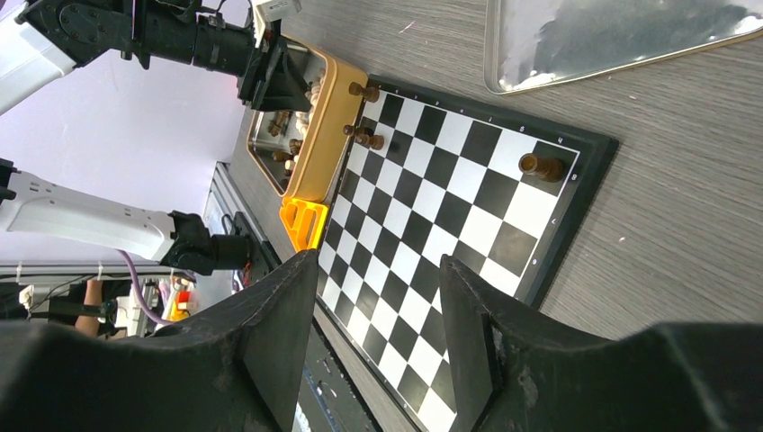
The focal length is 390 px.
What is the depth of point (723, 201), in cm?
21.0
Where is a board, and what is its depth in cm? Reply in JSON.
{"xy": [451, 207], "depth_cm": 33.6}
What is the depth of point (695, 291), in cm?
21.6
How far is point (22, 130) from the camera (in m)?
0.690
